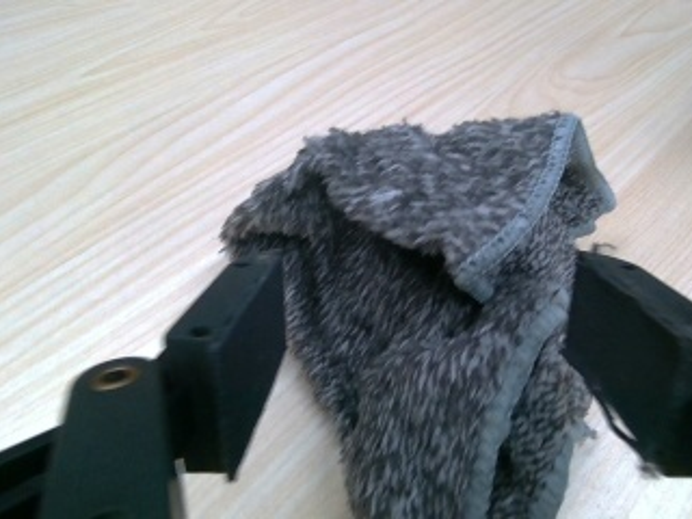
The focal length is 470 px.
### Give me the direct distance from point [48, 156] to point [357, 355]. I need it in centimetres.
17.7

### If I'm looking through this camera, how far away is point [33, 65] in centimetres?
26.9

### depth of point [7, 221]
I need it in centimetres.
20.6

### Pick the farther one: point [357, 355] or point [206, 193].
point [206, 193]

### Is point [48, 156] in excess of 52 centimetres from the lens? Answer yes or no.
No

